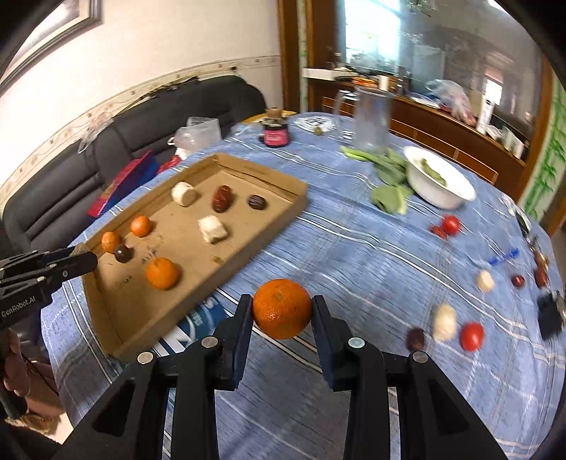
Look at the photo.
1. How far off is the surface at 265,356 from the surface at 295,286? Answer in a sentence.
The real-world distance between the surface at 295,286 and the surface at 265,356 is approximately 9.8 centimeters.
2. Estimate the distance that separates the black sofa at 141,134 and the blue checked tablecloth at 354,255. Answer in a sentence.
The estimated distance from the blue checked tablecloth at 354,255 to the black sofa at 141,134 is 114.5 centimeters.
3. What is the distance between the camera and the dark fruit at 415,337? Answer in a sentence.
From where the picture was taken, the dark fruit at 415,337 is about 16.2 centimeters away.
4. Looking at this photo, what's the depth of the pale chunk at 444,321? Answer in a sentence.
The camera's distance to the pale chunk at 444,321 comes out to 15.8 centimeters.
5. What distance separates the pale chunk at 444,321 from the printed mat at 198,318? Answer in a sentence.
Going straight from the pale chunk at 444,321 to the printed mat at 198,318 covers 24.7 centimeters.
